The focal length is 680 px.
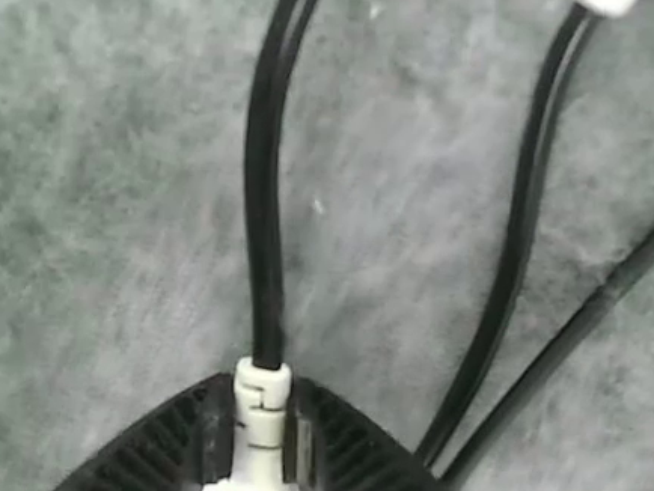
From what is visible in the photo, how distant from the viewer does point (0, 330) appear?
0.126 m

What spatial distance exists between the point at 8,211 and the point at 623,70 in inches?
4.06

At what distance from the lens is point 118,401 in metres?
0.132

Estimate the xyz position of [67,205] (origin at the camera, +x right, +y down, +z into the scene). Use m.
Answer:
(-0.046, -0.007, 0.119)

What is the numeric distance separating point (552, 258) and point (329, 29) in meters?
0.053

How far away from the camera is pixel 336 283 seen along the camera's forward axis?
0.402 feet

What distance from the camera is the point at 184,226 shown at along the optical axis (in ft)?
0.396

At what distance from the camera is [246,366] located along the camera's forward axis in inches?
4.82

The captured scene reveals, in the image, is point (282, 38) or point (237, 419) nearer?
point (282, 38)

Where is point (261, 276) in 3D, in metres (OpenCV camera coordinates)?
(-0.011, 0.005, 0.115)

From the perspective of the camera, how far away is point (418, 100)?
4.35 inches

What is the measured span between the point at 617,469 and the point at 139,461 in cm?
9.3

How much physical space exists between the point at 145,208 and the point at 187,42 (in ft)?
0.095

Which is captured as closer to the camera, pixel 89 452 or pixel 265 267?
pixel 265 267

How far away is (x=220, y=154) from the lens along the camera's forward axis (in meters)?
0.117

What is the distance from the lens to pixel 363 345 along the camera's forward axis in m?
0.127

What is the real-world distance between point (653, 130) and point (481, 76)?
0.028 meters

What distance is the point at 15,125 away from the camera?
11.4cm

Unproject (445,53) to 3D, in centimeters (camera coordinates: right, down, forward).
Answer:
(1.8, -2.9, 10.8)

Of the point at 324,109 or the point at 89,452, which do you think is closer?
the point at 324,109
